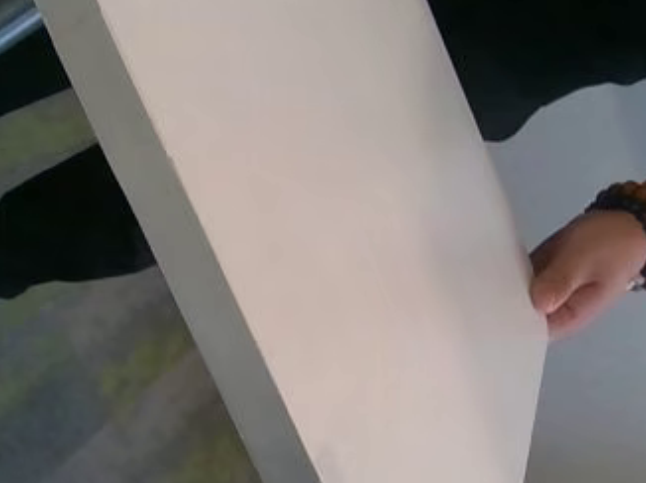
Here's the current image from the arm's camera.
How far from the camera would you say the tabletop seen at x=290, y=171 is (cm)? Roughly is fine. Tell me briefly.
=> 24 centimetres.
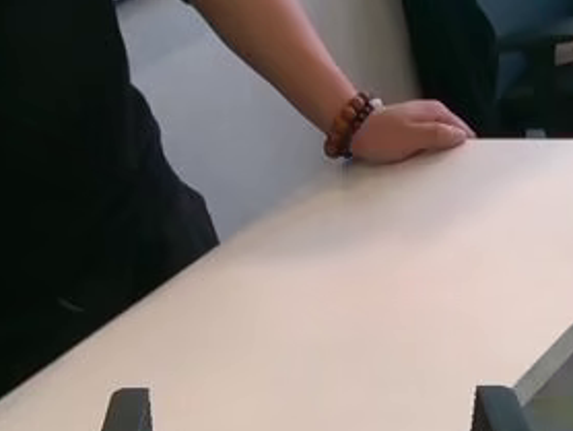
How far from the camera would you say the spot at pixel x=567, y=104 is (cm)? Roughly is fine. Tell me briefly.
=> 179 centimetres.
